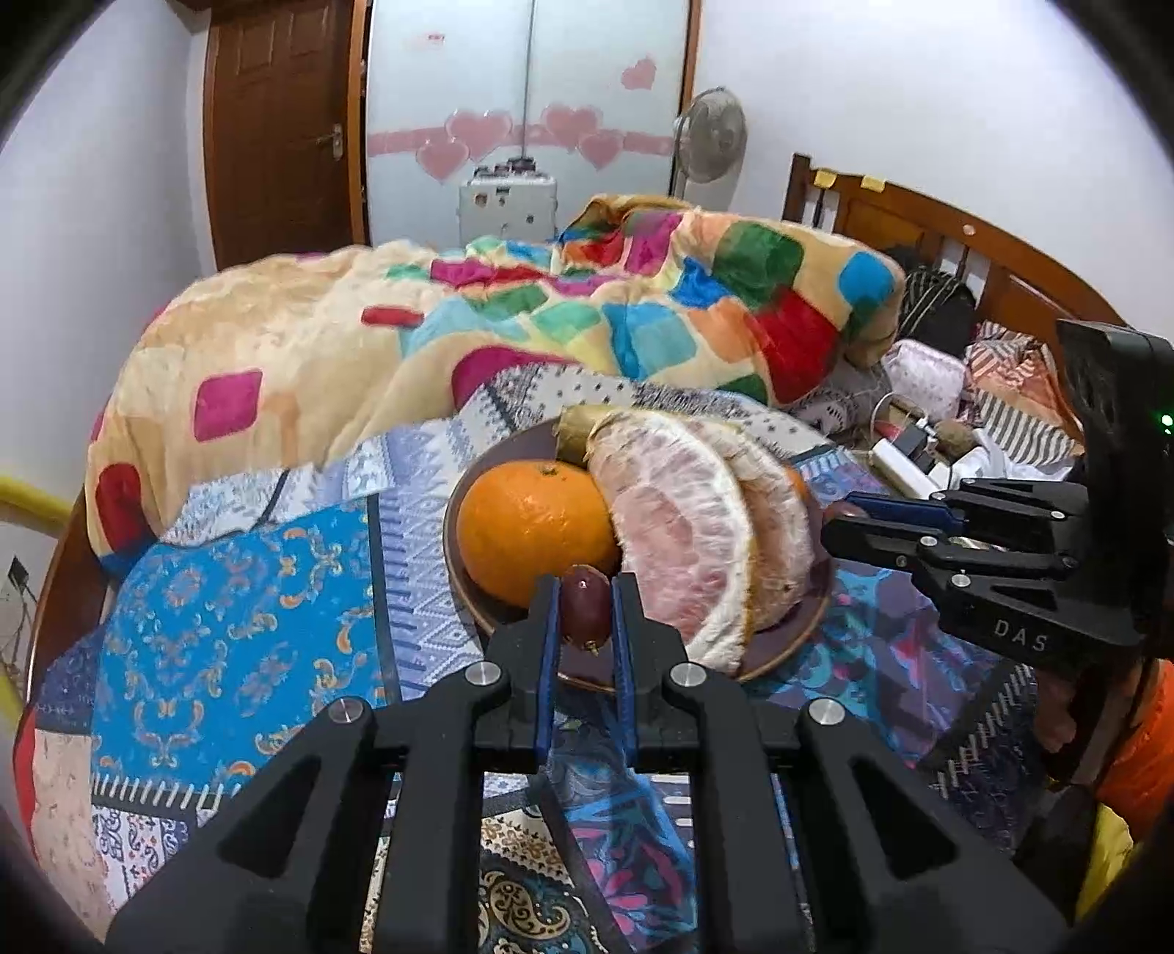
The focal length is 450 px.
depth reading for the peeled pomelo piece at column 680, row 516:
0.156 m
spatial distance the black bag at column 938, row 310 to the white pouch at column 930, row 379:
0.239 m
